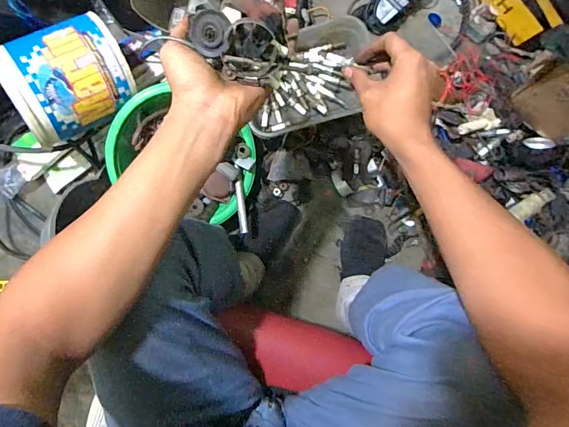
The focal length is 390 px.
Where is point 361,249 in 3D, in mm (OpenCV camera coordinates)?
(159, 75, 851)

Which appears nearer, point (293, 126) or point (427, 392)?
point (427, 392)

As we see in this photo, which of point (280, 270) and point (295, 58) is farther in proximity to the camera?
point (280, 270)

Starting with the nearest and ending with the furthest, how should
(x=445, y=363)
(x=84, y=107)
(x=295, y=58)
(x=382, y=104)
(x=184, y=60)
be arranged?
(x=184, y=60) → (x=445, y=363) → (x=382, y=104) → (x=84, y=107) → (x=295, y=58)

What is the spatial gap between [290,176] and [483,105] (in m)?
0.394

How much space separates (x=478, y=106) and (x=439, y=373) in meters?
0.602

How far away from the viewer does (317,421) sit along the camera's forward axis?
1.692ft

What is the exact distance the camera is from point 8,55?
21.80 inches

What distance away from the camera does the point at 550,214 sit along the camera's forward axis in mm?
785

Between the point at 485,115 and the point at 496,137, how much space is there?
0.049m

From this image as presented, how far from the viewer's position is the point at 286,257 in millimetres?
834

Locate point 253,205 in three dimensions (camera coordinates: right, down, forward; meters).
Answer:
(-0.066, -0.017, 0.801)

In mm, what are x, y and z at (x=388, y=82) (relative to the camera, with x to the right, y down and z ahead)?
(109, -140, 431)

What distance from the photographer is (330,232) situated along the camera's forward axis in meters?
0.846

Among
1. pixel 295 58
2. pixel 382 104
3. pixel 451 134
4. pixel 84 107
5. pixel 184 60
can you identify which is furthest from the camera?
pixel 451 134

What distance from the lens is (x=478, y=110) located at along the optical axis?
2.645ft

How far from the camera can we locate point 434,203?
39.2cm

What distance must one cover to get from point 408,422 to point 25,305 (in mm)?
357

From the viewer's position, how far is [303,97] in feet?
2.458

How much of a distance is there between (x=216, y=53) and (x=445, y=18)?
68.5 cm

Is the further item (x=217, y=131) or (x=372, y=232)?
(x=372, y=232)

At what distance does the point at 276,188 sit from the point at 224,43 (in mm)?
482

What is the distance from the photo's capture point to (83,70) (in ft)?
1.949
